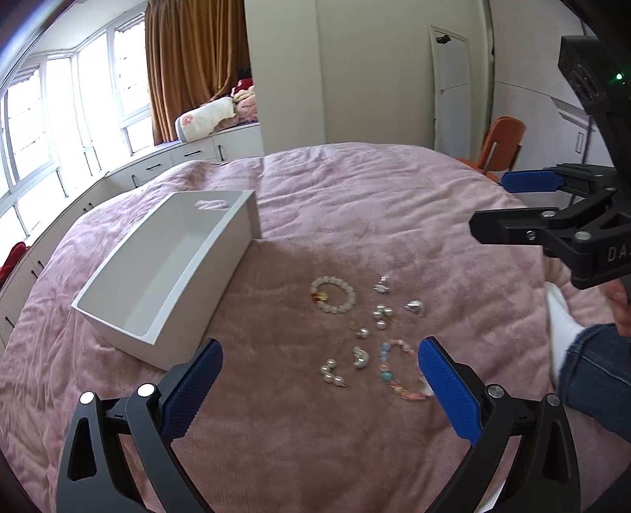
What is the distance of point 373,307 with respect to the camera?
0.33 meters

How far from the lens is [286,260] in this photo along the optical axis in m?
0.39

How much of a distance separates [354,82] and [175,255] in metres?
1.43

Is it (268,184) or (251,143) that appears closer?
(268,184)

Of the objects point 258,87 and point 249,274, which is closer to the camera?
point 249,274

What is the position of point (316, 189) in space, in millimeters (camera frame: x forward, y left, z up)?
(593, 3, 212)

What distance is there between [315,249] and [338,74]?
1337 mm

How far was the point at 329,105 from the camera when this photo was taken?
1215mm

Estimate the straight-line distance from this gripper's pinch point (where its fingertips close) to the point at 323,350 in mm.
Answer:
166

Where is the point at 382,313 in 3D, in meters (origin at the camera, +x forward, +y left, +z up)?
(0.319, -0.087, -0.055)

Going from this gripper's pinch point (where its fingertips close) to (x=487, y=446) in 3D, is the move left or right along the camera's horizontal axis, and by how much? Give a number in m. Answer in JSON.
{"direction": "right", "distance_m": 0.047}

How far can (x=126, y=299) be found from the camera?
292 mm

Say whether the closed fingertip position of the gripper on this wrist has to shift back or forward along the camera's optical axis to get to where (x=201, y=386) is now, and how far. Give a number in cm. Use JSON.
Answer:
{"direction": "back", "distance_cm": 4.3}

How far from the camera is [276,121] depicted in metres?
1.19

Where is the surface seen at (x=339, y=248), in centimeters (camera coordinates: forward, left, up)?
(41.2, -3.7, 4.1)

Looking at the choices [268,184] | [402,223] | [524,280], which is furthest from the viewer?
[268,184]

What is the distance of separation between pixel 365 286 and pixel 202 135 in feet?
5.49

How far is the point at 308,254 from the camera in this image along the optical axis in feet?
1.32

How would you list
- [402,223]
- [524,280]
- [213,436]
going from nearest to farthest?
[213,436] < [524,280] < [402,223]

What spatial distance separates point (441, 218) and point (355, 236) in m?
0.20

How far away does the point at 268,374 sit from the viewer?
0.846 feet

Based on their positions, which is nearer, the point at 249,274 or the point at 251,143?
the point at 249,274

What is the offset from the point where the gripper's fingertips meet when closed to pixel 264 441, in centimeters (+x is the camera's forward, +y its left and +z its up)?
(6.9, 5.5, -13.8)

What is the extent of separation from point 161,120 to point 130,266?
6.917 feet

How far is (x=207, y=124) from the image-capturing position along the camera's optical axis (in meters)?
1.32

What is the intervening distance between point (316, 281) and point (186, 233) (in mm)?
297

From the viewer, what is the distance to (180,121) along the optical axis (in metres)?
1.28
